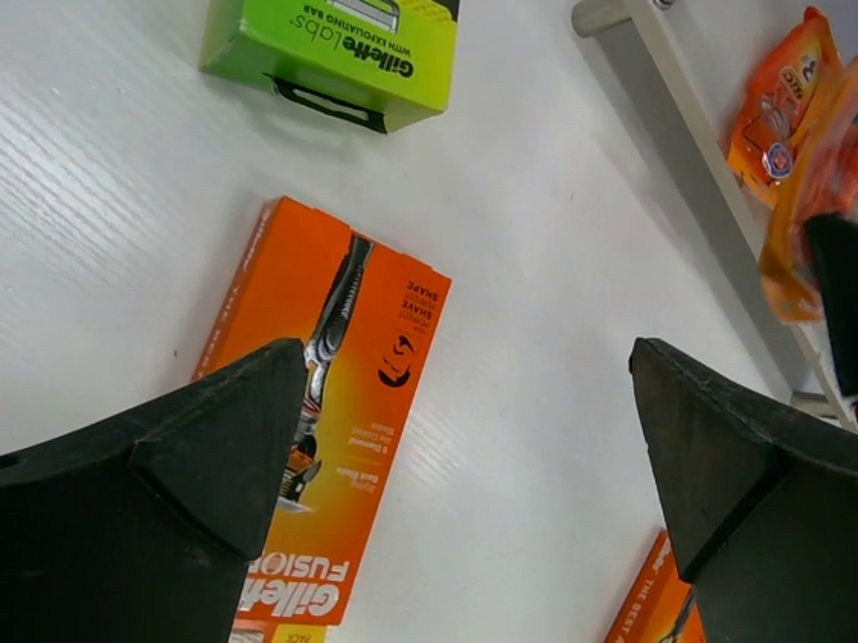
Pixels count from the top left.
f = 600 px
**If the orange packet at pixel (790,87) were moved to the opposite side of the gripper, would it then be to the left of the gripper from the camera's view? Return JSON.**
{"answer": "yes"}

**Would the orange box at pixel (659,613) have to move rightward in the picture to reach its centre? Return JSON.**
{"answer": "no"}

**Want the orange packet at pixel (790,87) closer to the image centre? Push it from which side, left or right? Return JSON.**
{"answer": "right"}

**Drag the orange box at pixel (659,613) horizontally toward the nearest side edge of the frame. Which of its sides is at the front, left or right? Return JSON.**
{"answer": "right"}

